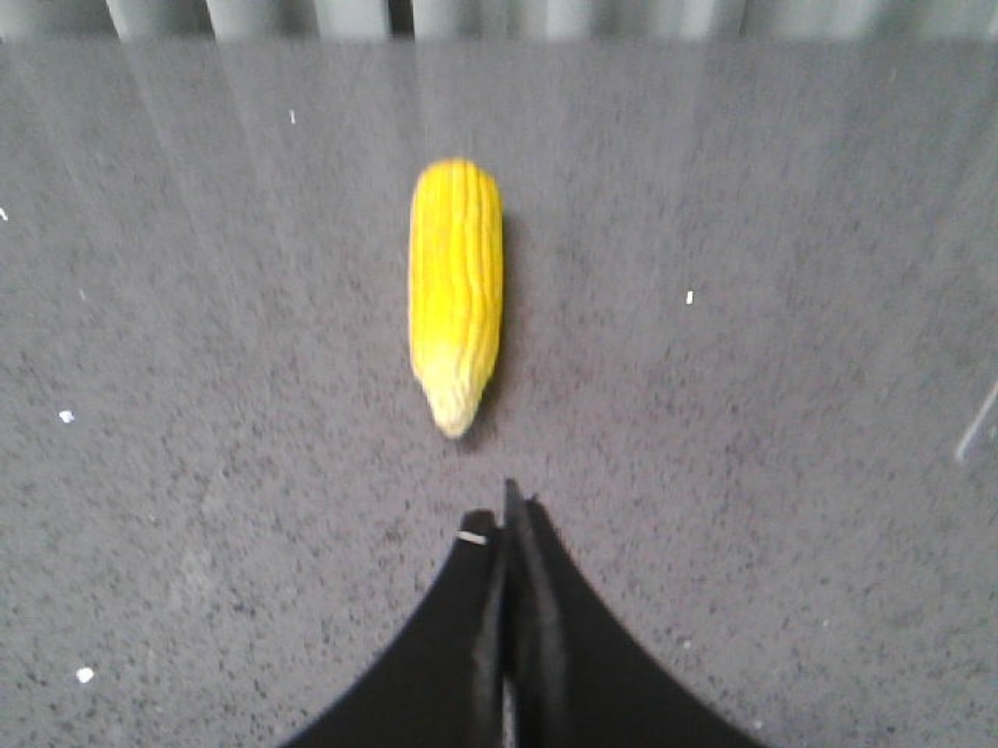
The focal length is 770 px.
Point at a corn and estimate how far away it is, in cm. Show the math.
Position in the image: (456, 242)
Opposite edges: (410, 298), (501, 298)
Span in the image = 501 - 410 = 91 px
Physical span ~ 4.4 cm
Depth = focal length * physical span / span in the image = 770 * 4.4 / 91 = 37.2 cm
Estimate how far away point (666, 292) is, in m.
0.42
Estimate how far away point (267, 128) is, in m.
0.56
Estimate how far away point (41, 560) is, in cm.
31.7
